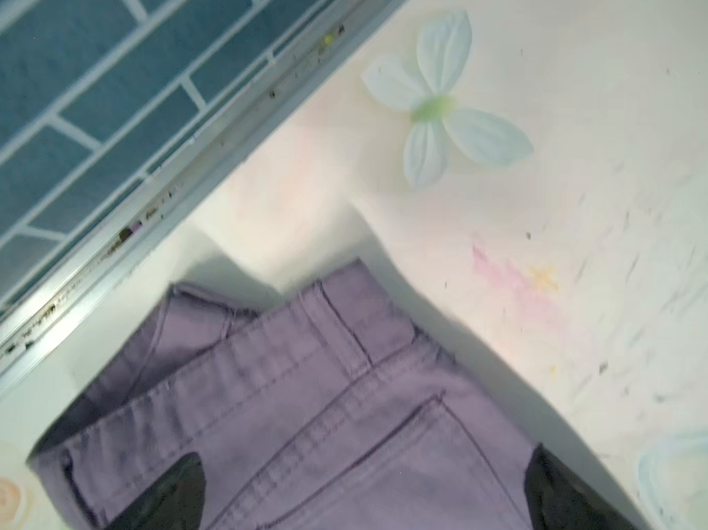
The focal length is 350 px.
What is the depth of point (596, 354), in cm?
22.7
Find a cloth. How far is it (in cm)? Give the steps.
Position in the image: (350, 439)
Endpoints: (70, 406), (493, 402)
Apparent size = sqrt((493 - 70)**2 + (406 - 402)**2) = 423 px
Actual size ~ 24.4 cm
Distance = focal length * actual size / apparent size = 350 * 24.4 / 423 = 20.2 cm
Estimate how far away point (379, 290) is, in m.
0.21
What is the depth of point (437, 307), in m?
0.22
